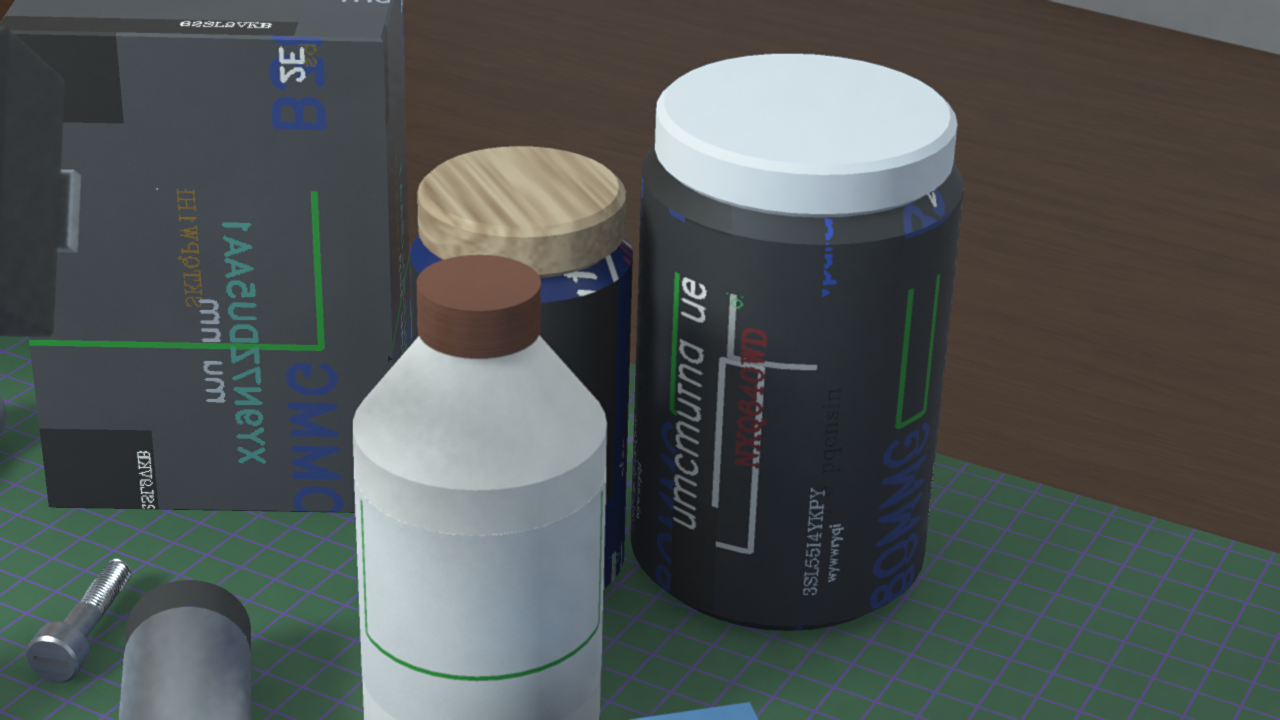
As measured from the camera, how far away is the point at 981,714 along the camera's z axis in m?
0.611

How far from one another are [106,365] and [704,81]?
197 millimetres

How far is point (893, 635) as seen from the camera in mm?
642

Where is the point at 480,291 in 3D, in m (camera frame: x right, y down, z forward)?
(-0.038, -0.016, 0.541)

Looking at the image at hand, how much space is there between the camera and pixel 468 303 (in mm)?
535

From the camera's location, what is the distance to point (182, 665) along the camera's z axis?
0.566 m

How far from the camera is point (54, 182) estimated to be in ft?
1.285

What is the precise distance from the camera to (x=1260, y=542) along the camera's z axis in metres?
2.006

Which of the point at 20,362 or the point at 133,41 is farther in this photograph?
the point at 20,362

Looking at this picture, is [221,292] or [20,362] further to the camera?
[20,362]

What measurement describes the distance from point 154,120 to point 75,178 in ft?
0.758

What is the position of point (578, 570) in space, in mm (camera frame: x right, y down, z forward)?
(-15, 53, 563)

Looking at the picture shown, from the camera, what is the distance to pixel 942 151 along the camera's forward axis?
58.9cm

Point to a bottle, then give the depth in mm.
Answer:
(480, 512), 539 mm

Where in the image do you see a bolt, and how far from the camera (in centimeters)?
(69, 636), 60.8 centimeters

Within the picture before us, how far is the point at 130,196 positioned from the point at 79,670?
0.437 feet

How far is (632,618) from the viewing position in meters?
0.646

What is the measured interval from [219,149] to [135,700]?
0.525ft
